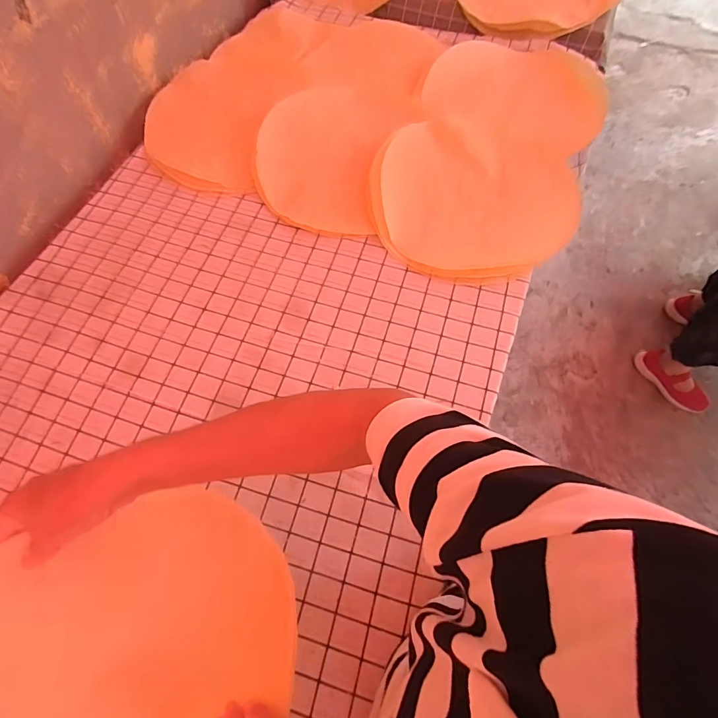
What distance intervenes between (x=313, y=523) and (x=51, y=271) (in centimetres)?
59.9

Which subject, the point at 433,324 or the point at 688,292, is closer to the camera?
the point at 433,324

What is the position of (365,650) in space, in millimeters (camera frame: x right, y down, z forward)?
(7, 342, 465)

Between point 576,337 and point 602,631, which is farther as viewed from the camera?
point 576,337

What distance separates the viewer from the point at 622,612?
0.404ft

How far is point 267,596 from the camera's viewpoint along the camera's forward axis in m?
0.368

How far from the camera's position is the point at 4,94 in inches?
24.45

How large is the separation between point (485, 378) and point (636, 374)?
1101mm

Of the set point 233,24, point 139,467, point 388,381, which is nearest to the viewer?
point 139,467

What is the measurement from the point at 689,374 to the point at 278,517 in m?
1.419

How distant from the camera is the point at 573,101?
792 mm

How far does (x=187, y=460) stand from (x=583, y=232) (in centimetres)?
179.2

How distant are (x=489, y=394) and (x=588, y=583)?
46.5 cm

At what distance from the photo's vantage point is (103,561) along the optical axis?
352 mm

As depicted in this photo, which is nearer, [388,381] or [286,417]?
[286,417]

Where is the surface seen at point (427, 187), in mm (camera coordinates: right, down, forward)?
(125, -313, 721)

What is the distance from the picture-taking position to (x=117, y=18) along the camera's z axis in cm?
73.5

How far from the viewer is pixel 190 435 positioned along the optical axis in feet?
1.023

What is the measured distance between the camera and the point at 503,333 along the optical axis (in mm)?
624

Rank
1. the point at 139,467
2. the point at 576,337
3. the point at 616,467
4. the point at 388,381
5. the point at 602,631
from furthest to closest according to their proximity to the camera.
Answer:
the point at 576,337 → the point at 616,467 → the point at 388,381 → the point at 139,467 → the point at 602,631

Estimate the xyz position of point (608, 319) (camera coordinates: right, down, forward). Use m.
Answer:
(0.923, -0.148, 1.465)

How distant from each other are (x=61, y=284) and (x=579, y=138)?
979 millimetres

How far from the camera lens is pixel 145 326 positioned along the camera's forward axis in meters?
0.631
